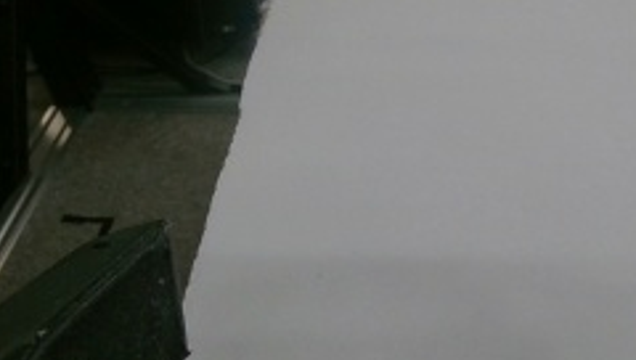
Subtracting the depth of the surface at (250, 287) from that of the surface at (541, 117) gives 4.3 cm.
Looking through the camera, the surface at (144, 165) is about 91.1 cm away.
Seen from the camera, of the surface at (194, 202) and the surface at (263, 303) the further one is the surface at (194, 202).
